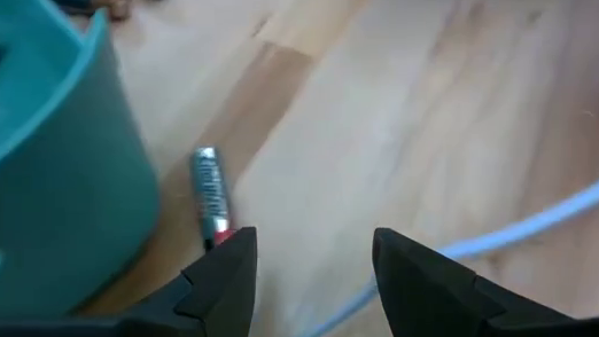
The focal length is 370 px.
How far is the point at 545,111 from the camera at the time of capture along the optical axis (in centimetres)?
16.3

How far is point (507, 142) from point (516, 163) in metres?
0.010

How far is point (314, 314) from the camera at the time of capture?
0.121 m

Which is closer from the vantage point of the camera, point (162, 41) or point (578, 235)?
point (578, 235)

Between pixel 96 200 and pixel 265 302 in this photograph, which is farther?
pixel 265 302

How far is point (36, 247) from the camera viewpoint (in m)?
0.078

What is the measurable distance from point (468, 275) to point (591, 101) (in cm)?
13.8

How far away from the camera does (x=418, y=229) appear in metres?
0.137

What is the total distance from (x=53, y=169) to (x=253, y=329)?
8.0 cm

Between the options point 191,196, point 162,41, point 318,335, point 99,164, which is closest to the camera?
point 99,164

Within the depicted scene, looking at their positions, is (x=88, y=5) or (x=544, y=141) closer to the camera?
(x=544, y=141)

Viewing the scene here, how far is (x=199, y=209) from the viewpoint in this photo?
13.6cm

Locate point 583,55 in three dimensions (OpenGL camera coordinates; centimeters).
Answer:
(13.2, 5.2, -18.0)

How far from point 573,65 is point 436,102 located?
0.068 metres

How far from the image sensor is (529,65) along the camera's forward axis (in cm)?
17.8

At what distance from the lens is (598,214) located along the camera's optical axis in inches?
5.45

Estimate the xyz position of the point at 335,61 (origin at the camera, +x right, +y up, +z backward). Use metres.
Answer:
(0.017, 0.051, -0.182)

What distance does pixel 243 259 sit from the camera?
8.5 centimetres

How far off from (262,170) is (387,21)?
0.107m

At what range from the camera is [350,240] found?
5.30 inches

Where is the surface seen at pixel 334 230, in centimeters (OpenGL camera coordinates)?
(1.3, -2.3, -13.7)

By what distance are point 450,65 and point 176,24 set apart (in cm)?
14.1

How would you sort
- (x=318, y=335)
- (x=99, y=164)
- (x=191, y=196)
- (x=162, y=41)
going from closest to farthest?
1. (x=99, y=164)
2. (x=318, y=335)
3. (x=191, y=196)
4. (x=162, y=41)
